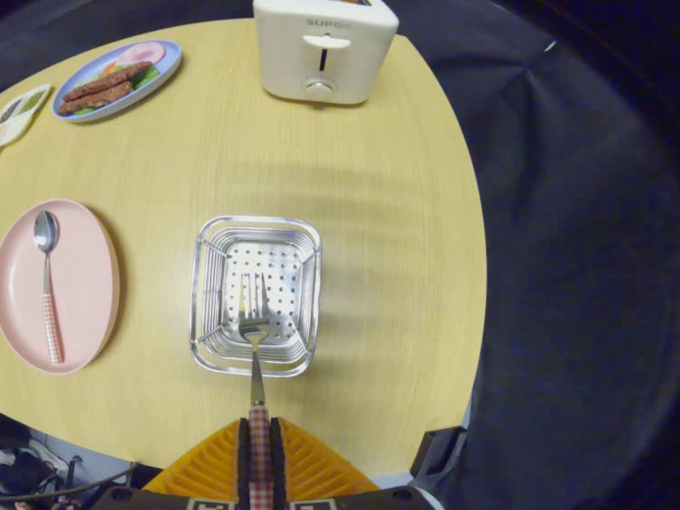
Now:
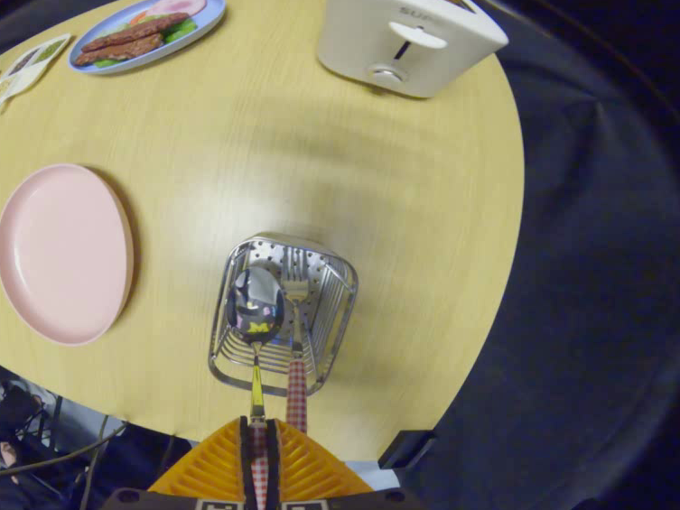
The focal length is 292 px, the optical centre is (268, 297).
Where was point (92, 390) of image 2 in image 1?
[89, 424]
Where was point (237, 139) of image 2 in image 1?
[205, 168]
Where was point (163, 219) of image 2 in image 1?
[146, 245]
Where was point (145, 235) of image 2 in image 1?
[131, 263]
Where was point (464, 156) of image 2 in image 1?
[410, 152]
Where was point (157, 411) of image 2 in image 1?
[157, 442]
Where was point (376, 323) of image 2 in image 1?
[365, 320]
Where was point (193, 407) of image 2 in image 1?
[193, 434]
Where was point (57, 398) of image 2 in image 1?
[69, 464]
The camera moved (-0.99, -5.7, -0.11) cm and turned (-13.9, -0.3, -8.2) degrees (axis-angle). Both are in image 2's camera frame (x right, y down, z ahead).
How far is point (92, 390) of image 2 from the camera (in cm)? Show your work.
Match in image 1: (89, 424)
Lens distortion: too large to triangulate
Estimated depth ≈ 30.8 cm
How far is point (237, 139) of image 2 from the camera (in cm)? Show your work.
Match in image 1: (205, 168)
Lens distortion: too large to triangulate
Estimated depth ≈ 22.5 cm
